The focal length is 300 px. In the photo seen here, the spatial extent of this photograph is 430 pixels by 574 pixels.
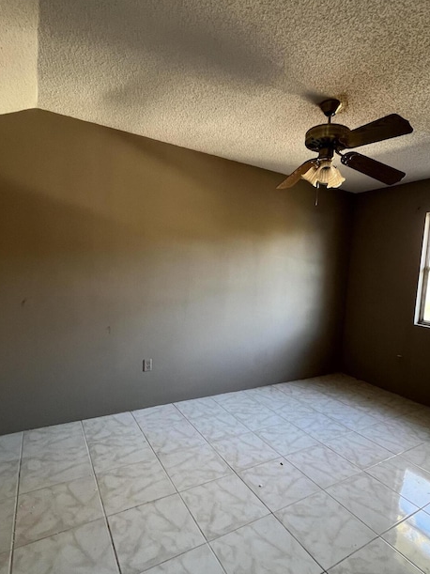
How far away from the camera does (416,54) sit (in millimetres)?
1442

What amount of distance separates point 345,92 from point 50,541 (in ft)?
9.48

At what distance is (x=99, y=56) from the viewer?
1731 mm

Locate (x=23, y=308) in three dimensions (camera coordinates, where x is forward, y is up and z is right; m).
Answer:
(2.44, -0.18, -1.42)

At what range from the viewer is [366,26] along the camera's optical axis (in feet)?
4.35

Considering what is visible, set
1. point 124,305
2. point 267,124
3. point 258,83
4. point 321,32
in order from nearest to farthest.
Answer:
point 321,32, point 258,83, point 267,124, point 124,305

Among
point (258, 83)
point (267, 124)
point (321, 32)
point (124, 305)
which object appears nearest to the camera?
point (321, 32)

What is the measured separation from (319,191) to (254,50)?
2487mm

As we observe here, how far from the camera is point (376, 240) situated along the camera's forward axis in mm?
3643

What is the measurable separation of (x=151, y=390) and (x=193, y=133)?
90.9 inches

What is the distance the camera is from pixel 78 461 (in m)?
2.12

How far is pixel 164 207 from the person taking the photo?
2.88 meters

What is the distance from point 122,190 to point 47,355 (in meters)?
1.48

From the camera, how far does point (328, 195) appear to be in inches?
149

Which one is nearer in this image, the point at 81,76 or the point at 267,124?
the point at 81,76

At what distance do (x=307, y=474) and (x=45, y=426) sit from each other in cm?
208

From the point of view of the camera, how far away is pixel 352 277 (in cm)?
394

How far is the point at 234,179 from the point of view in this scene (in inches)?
126

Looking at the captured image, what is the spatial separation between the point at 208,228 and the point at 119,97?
4.21 feet

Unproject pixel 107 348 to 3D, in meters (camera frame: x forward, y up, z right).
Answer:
(2.73, -0.55, -0.91)

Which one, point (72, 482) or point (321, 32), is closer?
point (321, 32)

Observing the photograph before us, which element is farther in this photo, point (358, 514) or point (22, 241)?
point (22, 241)

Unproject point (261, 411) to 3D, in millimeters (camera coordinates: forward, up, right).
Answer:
(2880, -1235, 475)
